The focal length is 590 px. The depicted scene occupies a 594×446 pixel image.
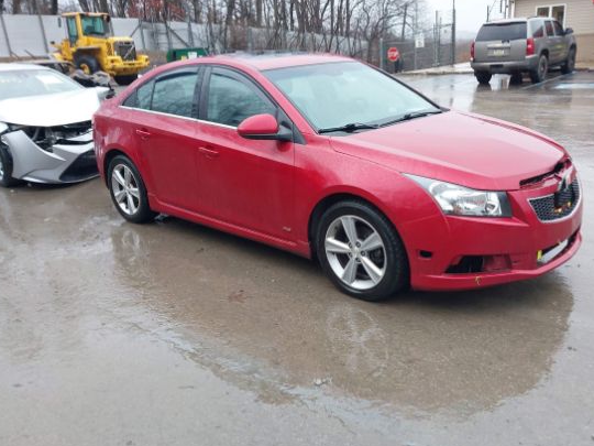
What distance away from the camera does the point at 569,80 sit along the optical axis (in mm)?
18827

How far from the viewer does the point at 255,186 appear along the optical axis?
453cm

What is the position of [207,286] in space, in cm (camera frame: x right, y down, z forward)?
(-69, 49, 454)

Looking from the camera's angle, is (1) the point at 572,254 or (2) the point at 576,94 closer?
(1) the point at 572,254

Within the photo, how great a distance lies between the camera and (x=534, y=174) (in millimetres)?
3738

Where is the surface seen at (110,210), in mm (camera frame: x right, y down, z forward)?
(-2119, -138, 6740)

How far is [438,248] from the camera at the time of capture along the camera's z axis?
3.62m

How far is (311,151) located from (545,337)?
76.3 inches

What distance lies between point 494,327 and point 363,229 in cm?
106

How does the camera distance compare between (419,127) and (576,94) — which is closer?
(419,127)

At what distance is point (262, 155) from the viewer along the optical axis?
443cm

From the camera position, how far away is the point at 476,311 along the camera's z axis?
3892 mm

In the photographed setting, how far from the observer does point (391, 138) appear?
13.5 feet

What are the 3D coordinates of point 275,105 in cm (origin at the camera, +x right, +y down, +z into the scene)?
(-16, -89, 446)

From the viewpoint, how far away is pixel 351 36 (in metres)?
47.3

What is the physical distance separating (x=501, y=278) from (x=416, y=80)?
821 inches

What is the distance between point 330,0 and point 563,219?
40166 millimetres

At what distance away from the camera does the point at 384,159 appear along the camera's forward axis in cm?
383

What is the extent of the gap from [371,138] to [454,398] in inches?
74.0

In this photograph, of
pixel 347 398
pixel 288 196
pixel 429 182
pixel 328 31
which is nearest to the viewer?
pixel 347 398

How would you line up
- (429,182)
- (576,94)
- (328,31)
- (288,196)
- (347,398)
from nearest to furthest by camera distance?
(347,398), (429,182), (288,196), (576,94), (328,31)

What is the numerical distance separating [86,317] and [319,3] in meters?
38.4

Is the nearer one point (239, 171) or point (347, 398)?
point (347, 398)
